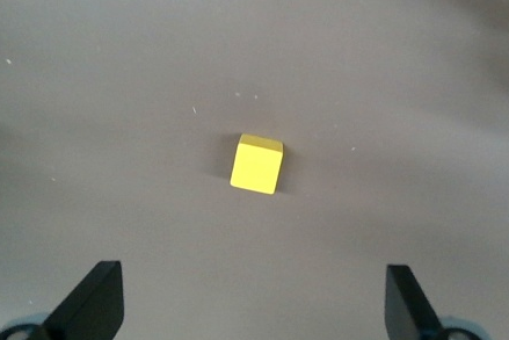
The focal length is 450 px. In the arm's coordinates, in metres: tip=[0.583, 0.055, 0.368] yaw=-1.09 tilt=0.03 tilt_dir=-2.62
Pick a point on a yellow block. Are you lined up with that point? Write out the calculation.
Yellow block: pixel (257, 161)
Where the gripper would land: (275, 117)
Offset right in the picture ~ -0.019 m
Offset up in the picture ~ -0.042 m
Picture right, in the arm's axes = (cos(yaw), sin(yaw)) = (cos(-1.09), sin(-1.09)) = (0.462, -0.887)
Picture up, in the arm's axes = (-sin(yaw), cos(yaw)) = (0.887, 0.462)
Move = offset right * picture right + offset up * picture up = -0.019 * (0.462, -0.887) + (-0.042) * (0.887, 0.462) = (-0.046, -0.003) m
New position = tip + move = (0.583, 0.055) + (-0.046, -0.003) = (0.537, 0.052) m
Distance to move = sqrt((-0.046)**2 + (-0.003)**2) = 0.046 m
Lined up (within 0.02 m)? 0.046 >= 0.02, so no
